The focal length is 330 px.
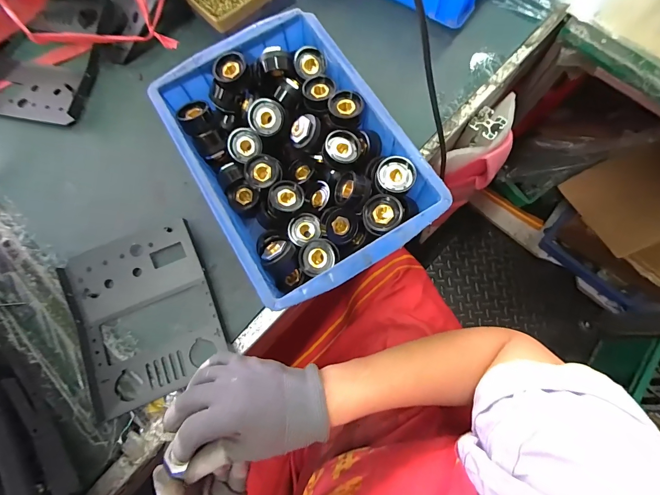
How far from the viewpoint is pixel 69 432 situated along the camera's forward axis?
357mm

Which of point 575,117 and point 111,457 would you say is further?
point 575,117

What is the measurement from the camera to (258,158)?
36.6 centimetres

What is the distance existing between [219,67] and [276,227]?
0.187m

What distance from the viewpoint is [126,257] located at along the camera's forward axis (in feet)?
1.273

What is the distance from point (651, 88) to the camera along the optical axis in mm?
447

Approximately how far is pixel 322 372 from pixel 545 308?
1.036 m

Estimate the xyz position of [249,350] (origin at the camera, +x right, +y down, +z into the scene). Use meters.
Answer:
(-0.091, 0.117, 0.377)

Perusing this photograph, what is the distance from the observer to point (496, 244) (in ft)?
3.744

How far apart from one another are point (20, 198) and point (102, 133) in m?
0.129

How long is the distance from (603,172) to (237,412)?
1.031 metres

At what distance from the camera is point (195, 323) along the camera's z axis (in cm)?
37.9

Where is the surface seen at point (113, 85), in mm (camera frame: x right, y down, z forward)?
(-303, -227, 464)

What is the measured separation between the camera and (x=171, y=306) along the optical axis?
38.2 cm

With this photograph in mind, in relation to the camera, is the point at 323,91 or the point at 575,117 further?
the point at 575,117

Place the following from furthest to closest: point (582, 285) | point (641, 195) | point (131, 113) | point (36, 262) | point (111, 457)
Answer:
point (582, 285)
point (641, 195)
point (131, 113)
point (36, 262)
point (111, 457)

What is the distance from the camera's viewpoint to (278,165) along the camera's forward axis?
14.45 inches

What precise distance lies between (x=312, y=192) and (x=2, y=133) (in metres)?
0.421

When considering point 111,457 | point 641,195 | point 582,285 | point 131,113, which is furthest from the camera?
point 582,285

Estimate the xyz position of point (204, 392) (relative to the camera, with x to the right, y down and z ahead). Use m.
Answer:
(-0.101, 0.117, 0.269)

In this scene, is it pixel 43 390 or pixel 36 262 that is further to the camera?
pixel 36 262

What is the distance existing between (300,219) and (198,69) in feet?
0.656

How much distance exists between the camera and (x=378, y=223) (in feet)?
1.086
